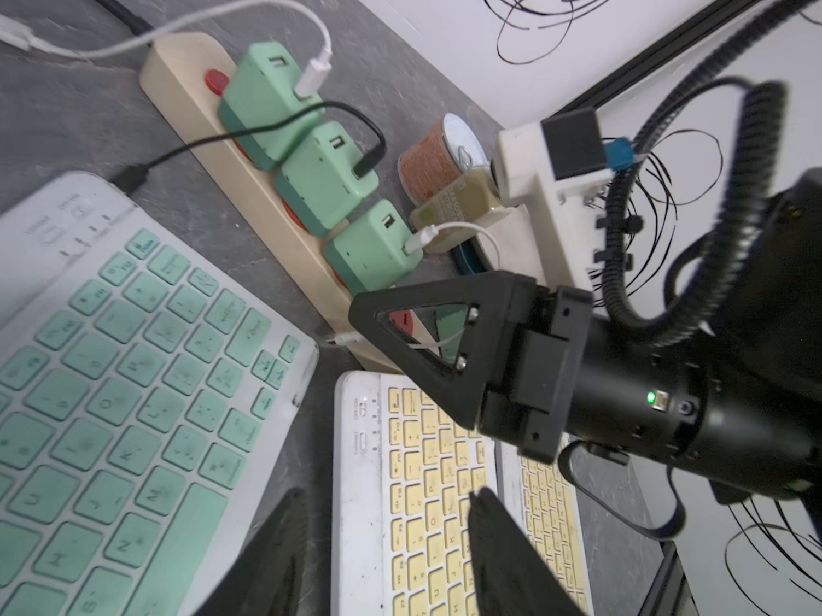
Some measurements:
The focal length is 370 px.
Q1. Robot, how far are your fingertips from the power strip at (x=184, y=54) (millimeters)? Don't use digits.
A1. two hundred thirty-three millimetres

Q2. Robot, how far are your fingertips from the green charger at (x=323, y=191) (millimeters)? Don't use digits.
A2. one hundred forty-seven millimetres

